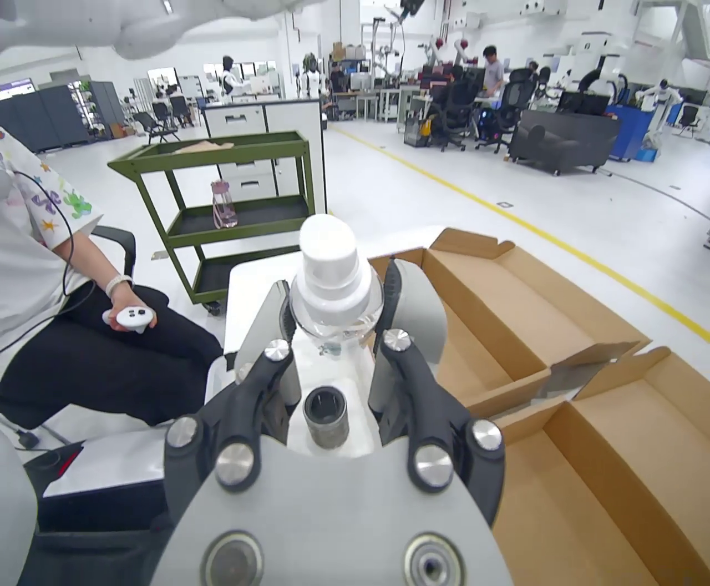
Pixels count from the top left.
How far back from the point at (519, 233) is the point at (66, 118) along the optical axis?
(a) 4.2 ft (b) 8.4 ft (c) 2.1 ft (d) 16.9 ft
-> (b) 8.4 ft
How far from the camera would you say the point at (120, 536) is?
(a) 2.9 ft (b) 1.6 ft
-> (b) 1.6 ft
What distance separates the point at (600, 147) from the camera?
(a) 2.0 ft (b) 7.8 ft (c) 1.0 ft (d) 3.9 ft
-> (b) 7.8 ft
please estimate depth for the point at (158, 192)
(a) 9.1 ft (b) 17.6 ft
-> (a) 9.1 ft
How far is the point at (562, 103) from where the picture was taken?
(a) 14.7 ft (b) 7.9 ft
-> (b) 7.9 ft
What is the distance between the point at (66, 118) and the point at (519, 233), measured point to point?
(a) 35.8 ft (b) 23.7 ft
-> (b) 23.7 ft
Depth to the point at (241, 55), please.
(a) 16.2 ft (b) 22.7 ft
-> (a) 16.2 ft
